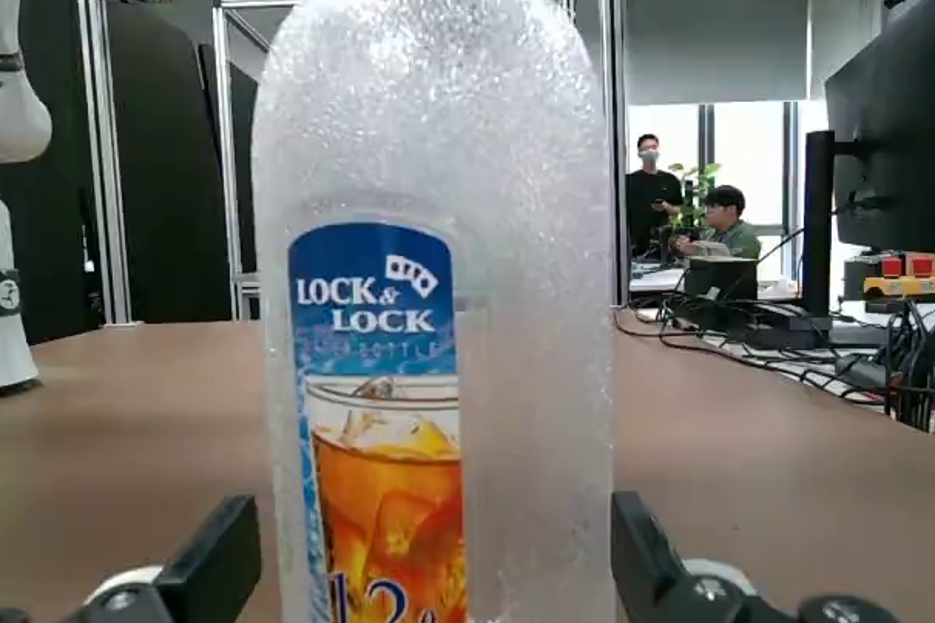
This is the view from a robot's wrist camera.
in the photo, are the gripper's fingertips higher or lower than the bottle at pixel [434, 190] In the photo, the gripper's fingertips appear lower than the bottle at pixel [434, 190].
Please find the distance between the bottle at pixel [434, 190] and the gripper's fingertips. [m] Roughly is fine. 0.08 metres, roughly.
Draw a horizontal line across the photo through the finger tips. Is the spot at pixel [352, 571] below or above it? In the photo, the spot at pixel [352, 571] is below the finger tips.
